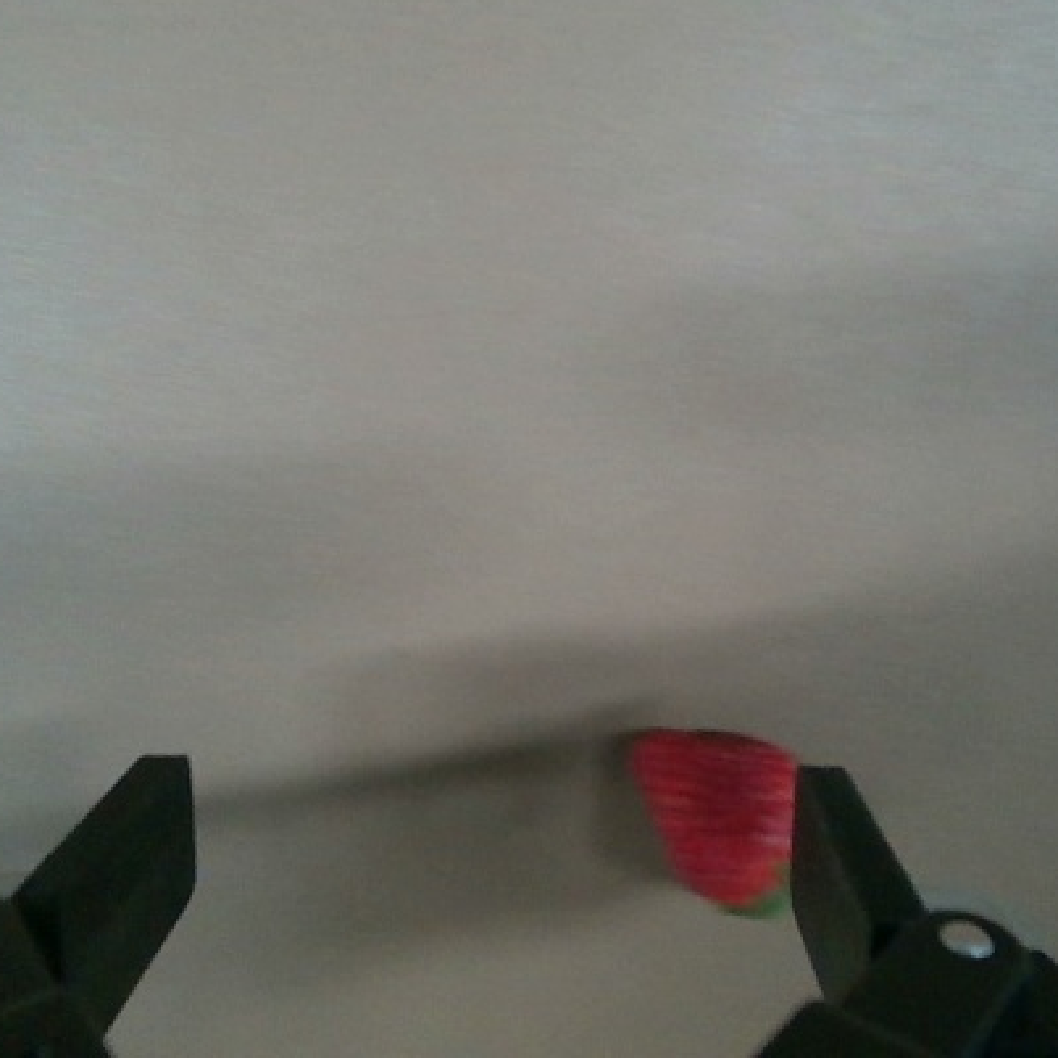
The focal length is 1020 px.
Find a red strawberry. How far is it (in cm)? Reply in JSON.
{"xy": [717, 788], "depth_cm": 18.4}
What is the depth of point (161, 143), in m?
0.187
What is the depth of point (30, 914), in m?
0.113
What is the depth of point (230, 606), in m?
0.197
